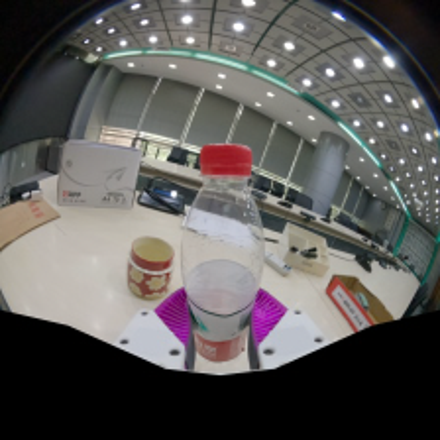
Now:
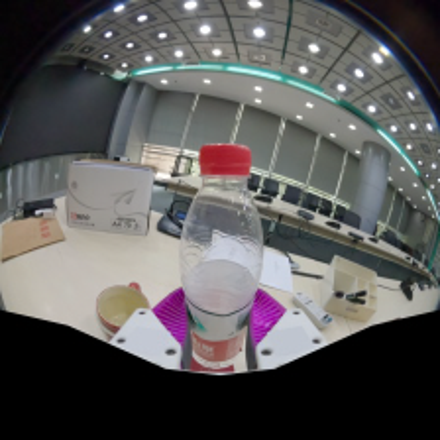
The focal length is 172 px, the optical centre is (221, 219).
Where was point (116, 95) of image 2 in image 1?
[84, 78]
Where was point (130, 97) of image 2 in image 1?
[96, 80]
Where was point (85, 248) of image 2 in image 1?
[82, 222]
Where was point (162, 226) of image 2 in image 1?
[141, 200]
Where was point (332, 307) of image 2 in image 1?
[290, 261]
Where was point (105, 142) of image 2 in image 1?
[66, 126]
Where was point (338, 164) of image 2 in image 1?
[293, 150]
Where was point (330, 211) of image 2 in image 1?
[282, 193]
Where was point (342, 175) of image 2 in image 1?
[296, 161]
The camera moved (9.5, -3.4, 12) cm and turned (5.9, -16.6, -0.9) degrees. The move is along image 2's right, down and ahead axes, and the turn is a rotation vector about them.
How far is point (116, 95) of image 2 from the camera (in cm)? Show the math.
In image 1: (84, 78)
Lens distortion: too large to triangulate
Depth by eye ~ 321.1 cm
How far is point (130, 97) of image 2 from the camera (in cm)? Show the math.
In image 1: (96, 80)
Lens distortion: too large to triangulate
Depth by eye ~ 340.0 cm
